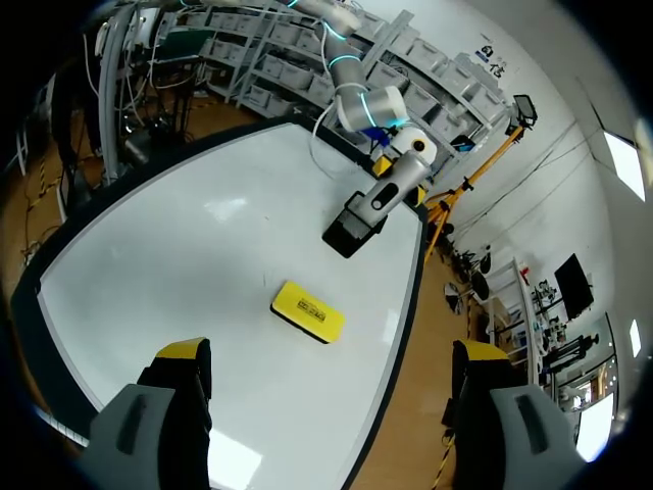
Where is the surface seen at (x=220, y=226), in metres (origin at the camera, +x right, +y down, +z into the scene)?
(-0.191, -0.041, 0.335)

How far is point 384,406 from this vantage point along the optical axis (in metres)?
0.29

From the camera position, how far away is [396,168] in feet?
0.97

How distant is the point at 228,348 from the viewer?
0.24 meters

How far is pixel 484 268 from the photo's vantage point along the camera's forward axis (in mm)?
1551

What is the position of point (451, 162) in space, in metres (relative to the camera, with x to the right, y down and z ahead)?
(1.263, -0.919, 1.884)

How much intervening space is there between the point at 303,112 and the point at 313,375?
2.37 meters

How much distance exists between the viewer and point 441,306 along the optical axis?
1.80 m

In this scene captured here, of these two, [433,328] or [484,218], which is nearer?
[433,328]

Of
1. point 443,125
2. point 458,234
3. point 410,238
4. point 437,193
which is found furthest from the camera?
point 458,234

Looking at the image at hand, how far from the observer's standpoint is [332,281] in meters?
0.39

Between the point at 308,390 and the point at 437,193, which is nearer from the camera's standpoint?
the point at 308,390

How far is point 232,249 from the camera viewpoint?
32.4 centimetres

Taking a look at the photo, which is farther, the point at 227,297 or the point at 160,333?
the point at 227,297

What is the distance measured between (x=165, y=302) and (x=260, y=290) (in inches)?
5.88

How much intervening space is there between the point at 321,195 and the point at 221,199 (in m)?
0.24

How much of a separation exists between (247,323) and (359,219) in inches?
9.70

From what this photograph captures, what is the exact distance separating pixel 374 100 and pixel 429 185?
1.58 meters

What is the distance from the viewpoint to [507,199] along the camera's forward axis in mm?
1869

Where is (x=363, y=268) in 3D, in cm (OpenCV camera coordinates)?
(6.7, 4.0, 44.5)

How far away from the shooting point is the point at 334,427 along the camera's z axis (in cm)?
23.8

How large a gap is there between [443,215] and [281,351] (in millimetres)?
1814

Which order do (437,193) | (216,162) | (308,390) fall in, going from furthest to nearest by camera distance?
1. (437,193)
2. (216,162)
3. (308,390)
